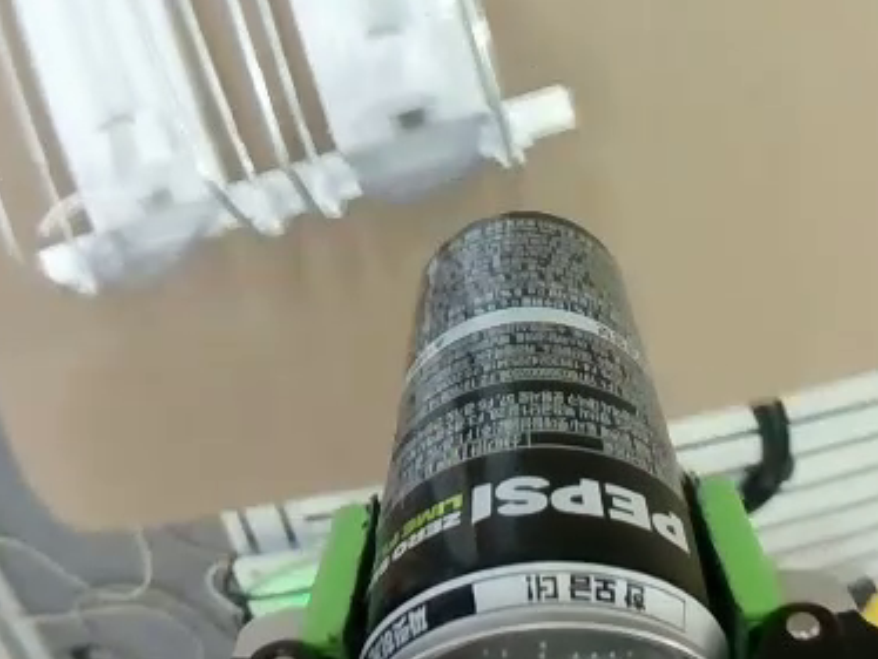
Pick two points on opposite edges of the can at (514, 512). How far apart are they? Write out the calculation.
Real size ≈ 4.8 cm
Endpoints: (379, 520), (686, 502)
Size in the image = sqrt((686 - 379)^2 + (520 - 502)^2) = 308 px
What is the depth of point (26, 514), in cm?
142.8
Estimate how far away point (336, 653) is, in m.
0.110
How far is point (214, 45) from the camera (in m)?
0.330
